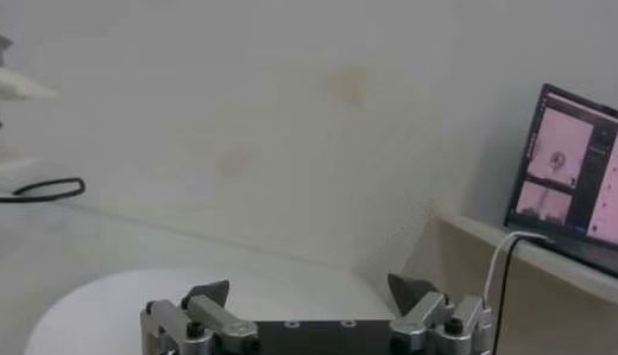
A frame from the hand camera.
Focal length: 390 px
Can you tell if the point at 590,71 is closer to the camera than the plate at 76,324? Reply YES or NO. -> NO
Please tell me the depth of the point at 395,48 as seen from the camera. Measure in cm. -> Approx. 70.6 centimeters
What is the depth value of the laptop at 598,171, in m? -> Approx. 0.739 meters
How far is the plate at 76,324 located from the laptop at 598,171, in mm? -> Approx. 853 millimeters
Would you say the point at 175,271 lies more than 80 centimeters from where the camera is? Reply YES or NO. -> NO
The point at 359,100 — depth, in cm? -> Approx. 70.5 centimeters
